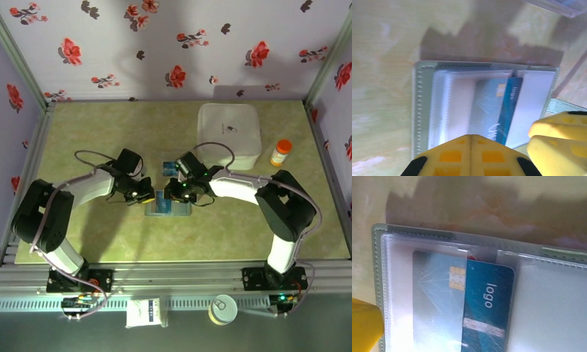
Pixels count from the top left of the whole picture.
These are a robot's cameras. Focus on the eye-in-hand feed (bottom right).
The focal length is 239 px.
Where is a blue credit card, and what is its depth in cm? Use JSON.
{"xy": [488, 315], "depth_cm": 11.0}
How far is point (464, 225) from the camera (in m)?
0.116
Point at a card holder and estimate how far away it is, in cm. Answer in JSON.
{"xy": [378, 254], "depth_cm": 14.7}
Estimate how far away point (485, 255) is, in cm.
10.5
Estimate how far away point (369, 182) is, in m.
0.148
